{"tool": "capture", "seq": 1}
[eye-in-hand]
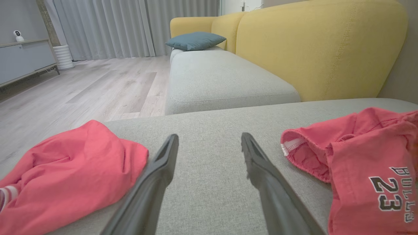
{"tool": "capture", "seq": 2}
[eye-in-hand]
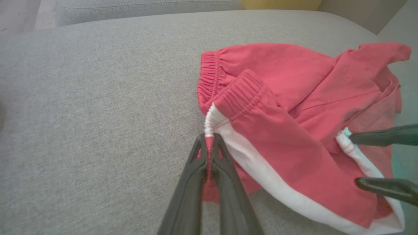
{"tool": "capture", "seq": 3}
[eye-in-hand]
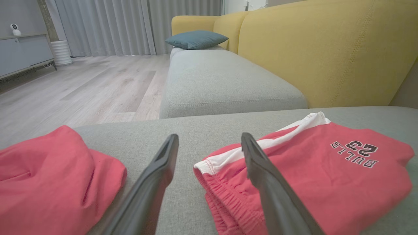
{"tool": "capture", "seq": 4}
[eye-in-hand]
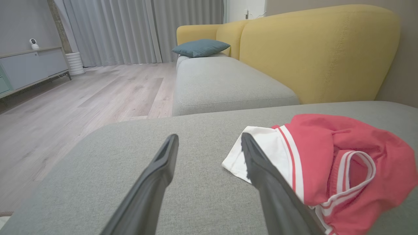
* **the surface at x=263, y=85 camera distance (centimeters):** 74.2
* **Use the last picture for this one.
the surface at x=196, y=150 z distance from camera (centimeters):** 31.9
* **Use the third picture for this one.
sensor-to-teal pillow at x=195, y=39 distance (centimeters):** 149.1
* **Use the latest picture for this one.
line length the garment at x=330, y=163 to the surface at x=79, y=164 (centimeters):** 43.4
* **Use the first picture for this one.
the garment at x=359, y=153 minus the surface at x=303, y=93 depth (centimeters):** -52.4
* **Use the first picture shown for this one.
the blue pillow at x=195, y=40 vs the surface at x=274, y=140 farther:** blue pillow at x=195, y=40
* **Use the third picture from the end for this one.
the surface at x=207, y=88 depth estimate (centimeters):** 14.2
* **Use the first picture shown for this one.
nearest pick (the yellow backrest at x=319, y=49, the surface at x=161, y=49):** yellow backrest at x=319, y=49
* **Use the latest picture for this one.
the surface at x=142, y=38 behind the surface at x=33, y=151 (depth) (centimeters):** 232.7
